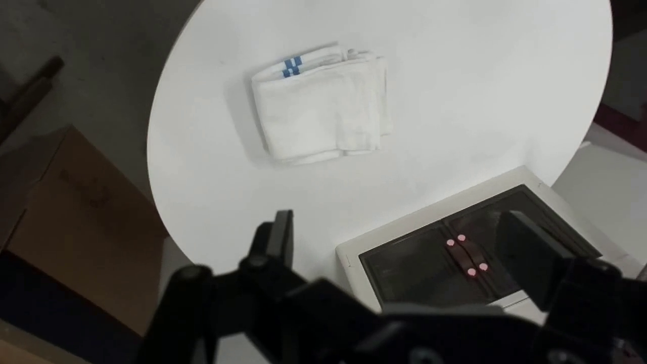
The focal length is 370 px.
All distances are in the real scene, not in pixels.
The vector from the spot at pixel (161, 153) to the spot at pixel (511, 100) has a length of 63.6 cm.
Weighing the spot at pixel (538, 111) against the spot at pixel (365, 347) for camera distance, the nearer is the spot at pixel (365, 347).
The photo places the spot at pixel (412, 279) at a depth of 74.9 cm.
In the real scene, the spot at pixel (365, 347) and the spot at pixel (234, 242) are separated by 71.1 cm, point to point.
The spot at pixel (234, 242) is more remote from the camera than the spot at pixel (161, 153) by 16.7 cm.
The spot at pixel (29, 285) appears at a camera distance of 84.1 cm.
The spot at pixel (511, 100) has a depth from the camera of 70.7 cm.
